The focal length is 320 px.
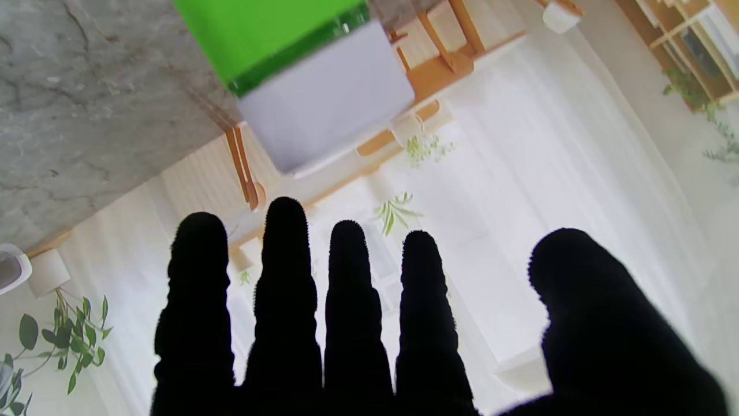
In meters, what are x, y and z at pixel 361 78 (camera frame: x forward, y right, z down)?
(0.107, 0.000, -0.045)

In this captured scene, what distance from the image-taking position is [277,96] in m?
0.10

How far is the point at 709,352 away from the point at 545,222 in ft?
0.97

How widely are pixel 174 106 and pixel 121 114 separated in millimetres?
53

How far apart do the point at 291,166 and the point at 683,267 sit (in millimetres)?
595

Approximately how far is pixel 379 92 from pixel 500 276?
44.1 cm

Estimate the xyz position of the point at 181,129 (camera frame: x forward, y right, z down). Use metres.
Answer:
(0.400, -0.230, -0.104)

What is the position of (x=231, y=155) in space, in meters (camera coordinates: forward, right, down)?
(0.513, -0.212, -0.090)

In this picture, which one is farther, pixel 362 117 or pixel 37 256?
pixel 37 256

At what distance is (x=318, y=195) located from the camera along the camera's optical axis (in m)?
0.52

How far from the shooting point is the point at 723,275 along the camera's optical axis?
44.0 centimetres

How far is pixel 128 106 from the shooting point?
28.0 centimetres

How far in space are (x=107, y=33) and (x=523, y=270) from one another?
1.719 feet

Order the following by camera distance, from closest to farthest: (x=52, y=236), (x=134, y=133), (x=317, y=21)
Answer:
(x=317, y=21)
(x=134, y=133)
(x=52, y=236)

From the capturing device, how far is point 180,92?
310 millimetres

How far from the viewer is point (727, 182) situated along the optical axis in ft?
1.45

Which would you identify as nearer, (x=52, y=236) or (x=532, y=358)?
(x=532, y=358)

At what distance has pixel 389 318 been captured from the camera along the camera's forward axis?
504 millimetres

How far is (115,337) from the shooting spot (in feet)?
1.68

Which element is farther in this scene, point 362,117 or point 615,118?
point 615,118

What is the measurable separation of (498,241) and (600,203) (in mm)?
154

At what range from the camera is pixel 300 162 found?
11.0cm

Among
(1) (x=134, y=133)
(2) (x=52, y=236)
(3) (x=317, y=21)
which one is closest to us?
(3) (x=317, y=21)
